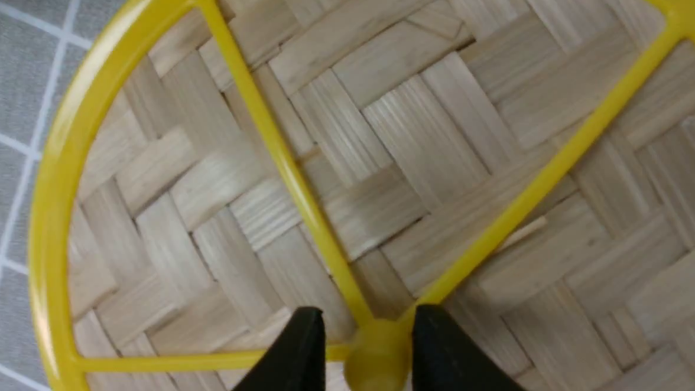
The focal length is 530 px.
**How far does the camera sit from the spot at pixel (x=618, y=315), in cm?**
Roughly 12.6 cm

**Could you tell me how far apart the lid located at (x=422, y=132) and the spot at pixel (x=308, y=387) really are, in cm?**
Roughly 6.7 cm

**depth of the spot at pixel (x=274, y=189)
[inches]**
Roughly 5.5 in

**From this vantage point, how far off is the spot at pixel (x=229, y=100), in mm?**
Roughly 142 mm

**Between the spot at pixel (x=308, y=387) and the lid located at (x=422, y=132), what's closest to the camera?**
The spot at pixel (x=308, y=387)

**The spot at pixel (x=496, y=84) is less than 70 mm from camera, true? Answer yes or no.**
No

